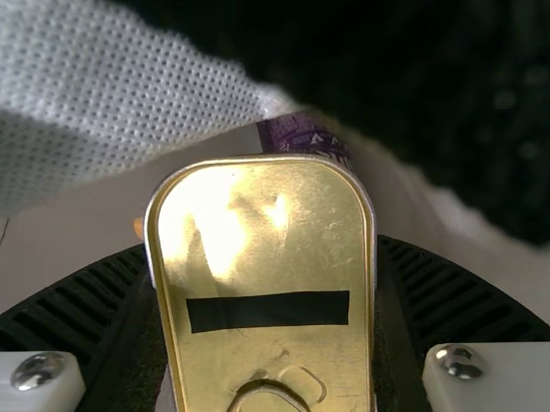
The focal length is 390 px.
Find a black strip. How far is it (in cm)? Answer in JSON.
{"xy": [292, 309], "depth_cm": 9.7}
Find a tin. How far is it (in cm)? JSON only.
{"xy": [262, 240], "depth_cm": 9.4}
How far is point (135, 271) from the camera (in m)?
0.10
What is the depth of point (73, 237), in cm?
27.8
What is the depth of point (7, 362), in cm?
6.3
